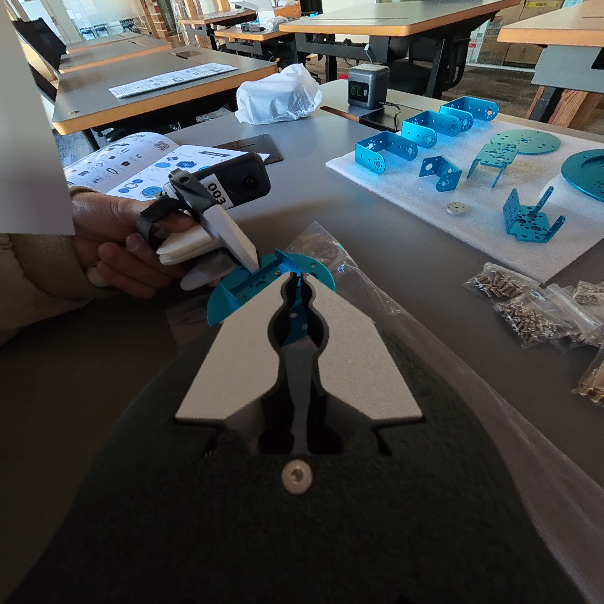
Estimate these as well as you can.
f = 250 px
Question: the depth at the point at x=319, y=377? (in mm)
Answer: approx. 75 millimetres

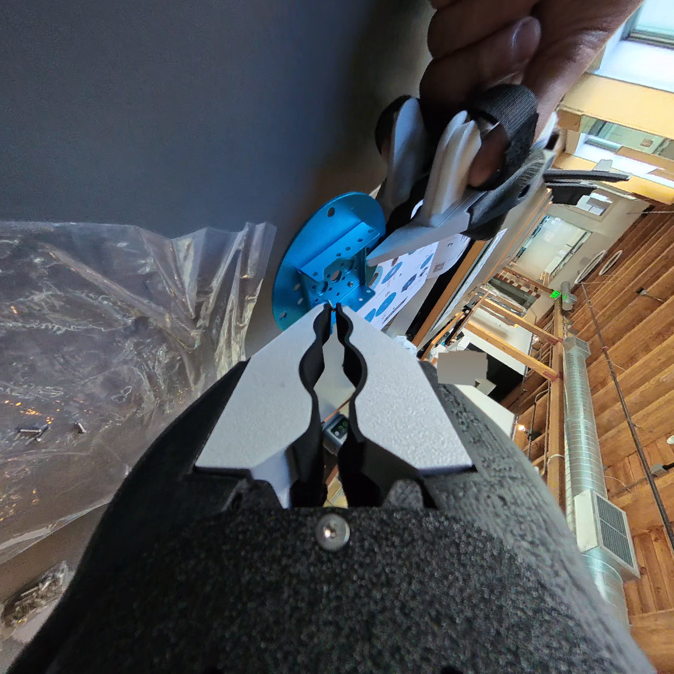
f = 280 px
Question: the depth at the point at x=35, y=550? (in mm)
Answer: approx. 169 millimetres

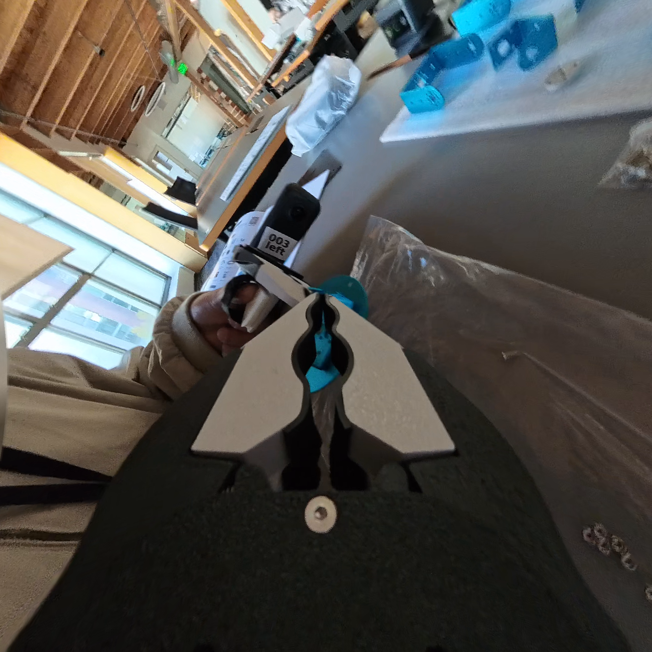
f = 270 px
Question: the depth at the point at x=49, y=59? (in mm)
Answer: approx. 4175 millimetres

